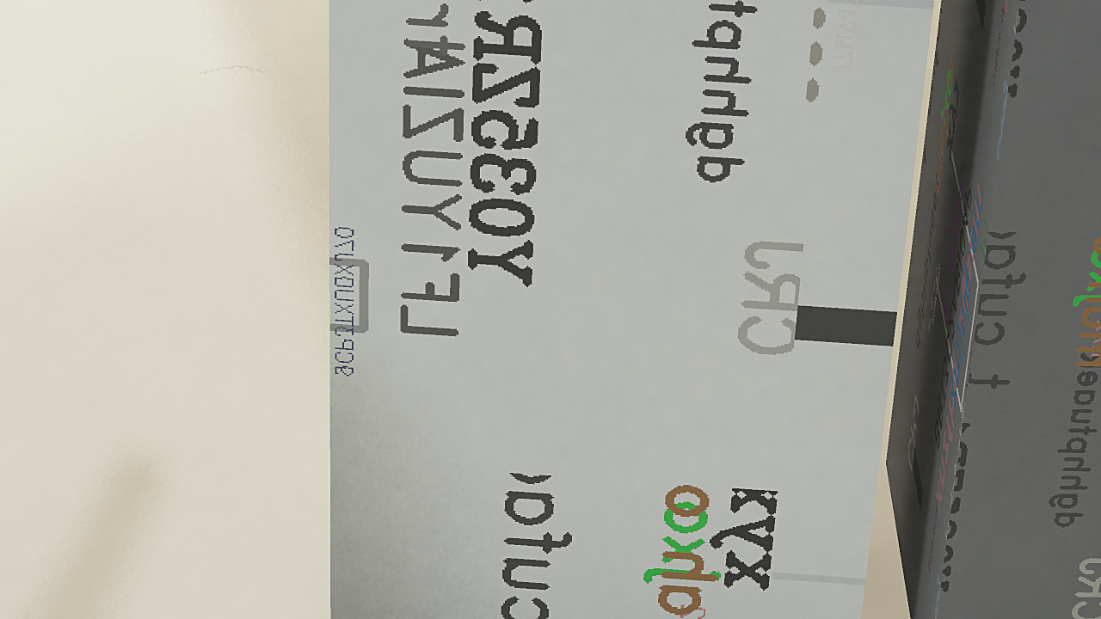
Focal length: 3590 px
depth to the spot at column 536, row 573:
64 centimeters
range offset the spot at column 63, row 233 behind the spot at column 403, row 469:
12 centimeters
depth of the spot at column 340, row 451:
62 centimeters
the spot at column 840, row 39 depth value:
57 centimeters
